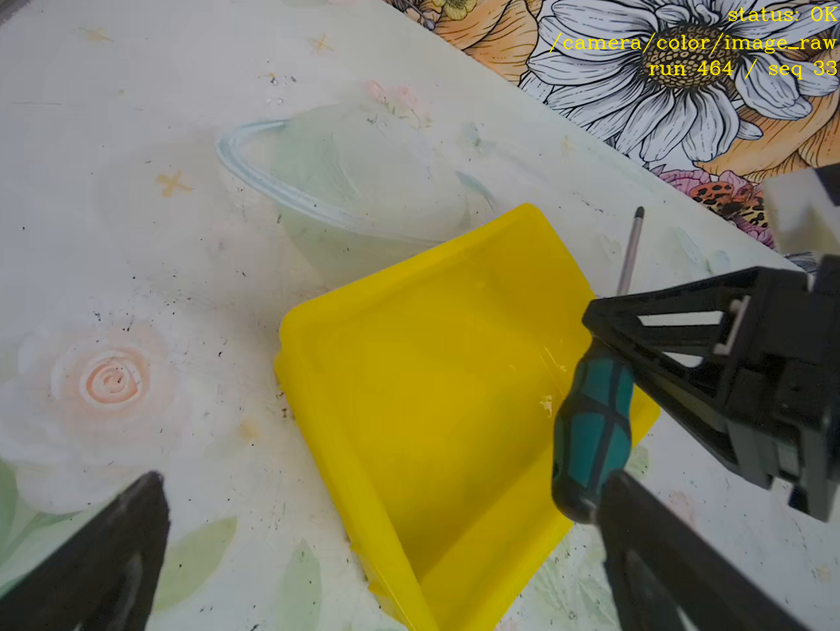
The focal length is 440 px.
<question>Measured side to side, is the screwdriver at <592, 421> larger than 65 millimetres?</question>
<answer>No</answer>
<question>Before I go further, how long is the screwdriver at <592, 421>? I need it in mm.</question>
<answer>82</answer>
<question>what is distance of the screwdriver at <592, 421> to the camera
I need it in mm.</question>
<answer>198</answer>
